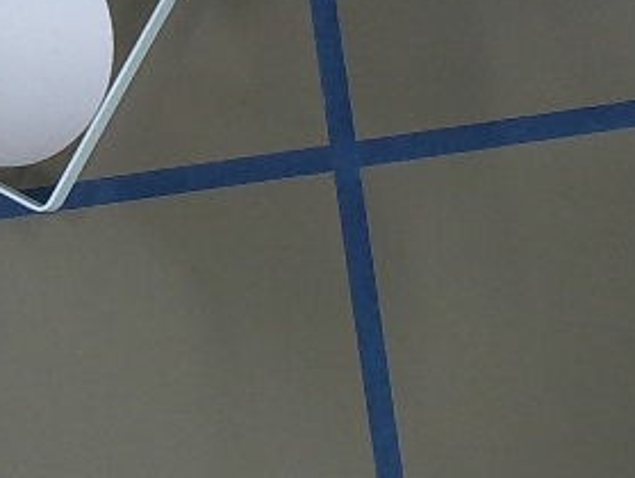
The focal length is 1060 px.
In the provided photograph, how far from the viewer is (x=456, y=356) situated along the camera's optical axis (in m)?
0.396

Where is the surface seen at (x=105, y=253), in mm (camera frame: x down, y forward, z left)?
(6, 401, 80)

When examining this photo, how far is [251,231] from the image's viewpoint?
15.69 inches

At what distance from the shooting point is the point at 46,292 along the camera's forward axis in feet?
1.320

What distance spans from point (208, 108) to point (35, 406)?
13.0 centimetres

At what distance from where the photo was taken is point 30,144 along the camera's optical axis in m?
0.295

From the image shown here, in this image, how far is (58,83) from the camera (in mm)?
287

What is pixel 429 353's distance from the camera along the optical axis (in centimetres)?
39.7

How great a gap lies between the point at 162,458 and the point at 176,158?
0.114 meters

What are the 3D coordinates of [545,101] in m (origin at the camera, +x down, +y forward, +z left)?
(-0.051, 0.393, -0.085)

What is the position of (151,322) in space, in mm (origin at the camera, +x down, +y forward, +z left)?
(31, 401, 63)

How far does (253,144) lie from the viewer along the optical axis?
39.8cm

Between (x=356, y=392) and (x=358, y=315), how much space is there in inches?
1.15

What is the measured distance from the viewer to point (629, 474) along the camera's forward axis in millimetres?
394

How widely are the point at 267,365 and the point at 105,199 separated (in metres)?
0.087

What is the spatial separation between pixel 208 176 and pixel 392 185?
69 mm

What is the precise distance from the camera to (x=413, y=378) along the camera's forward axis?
397mm

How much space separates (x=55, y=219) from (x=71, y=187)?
0.013m
